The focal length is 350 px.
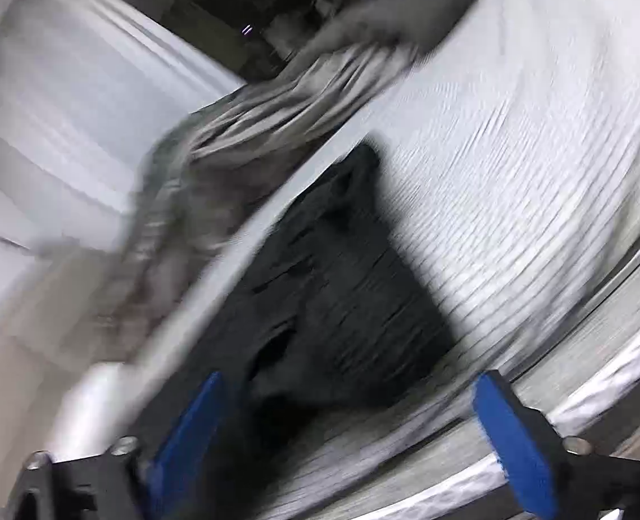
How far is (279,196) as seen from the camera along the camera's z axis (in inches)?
33.21

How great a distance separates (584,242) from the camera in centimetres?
13.8

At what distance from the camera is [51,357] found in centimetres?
124.5

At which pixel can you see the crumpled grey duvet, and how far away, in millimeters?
(288,107), 790 millimeters

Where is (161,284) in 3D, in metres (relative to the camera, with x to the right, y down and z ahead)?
(-0.470, 0.069, 0.954)

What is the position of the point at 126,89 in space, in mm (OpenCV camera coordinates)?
(-1183, -1031, 1681)

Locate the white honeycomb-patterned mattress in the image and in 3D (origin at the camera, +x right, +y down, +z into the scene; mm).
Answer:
(559,164), at (151, -63, 178)

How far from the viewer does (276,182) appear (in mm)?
929

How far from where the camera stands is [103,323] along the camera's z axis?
0.974m

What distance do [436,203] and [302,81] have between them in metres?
0.690

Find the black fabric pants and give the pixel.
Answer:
[333, 300]

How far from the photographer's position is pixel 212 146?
2.637 ft

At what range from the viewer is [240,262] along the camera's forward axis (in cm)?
72.6

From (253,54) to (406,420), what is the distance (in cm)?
423.8

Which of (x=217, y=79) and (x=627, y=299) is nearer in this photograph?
(x=627, y=299)

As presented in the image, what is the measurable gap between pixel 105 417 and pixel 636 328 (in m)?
1.270

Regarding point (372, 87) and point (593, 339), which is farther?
point (372, 87)

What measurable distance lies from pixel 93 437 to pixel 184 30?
412.0cm

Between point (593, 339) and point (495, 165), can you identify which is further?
point (495, 165)

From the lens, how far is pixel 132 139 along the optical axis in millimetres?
1828
